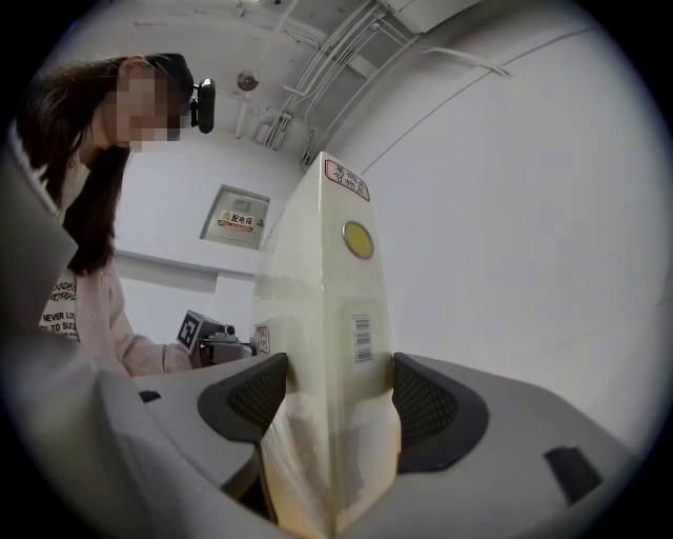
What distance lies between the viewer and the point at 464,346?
0.406m

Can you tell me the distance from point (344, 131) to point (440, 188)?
4.678ft

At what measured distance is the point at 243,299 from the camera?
1013 mm

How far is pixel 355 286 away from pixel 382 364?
0.160 ft

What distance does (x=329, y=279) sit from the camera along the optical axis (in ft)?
0.268

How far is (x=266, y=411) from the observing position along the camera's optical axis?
62 millimetres

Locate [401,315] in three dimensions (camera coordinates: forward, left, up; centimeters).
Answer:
(63.3, -26.5, -18.8)

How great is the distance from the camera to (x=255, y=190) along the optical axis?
4.175ft

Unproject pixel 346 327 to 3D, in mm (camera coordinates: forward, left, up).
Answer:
(79, -4, -29)

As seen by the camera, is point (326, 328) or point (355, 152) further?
point (355, 152)

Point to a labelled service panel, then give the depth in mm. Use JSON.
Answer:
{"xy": [241, 219], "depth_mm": 1154}

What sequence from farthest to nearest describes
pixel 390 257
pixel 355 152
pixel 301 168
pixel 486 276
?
1. pixel 301 168
2. pixel 355 152
3. pixel 390 257
4. pixel 486 276

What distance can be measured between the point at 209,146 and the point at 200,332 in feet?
6.406

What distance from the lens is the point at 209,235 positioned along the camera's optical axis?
0.986 meters

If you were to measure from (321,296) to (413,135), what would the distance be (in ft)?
3.508

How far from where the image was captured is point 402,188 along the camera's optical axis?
72.5 centimetres

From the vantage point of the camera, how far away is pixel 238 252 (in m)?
1.055

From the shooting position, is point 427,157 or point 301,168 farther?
point 301,168
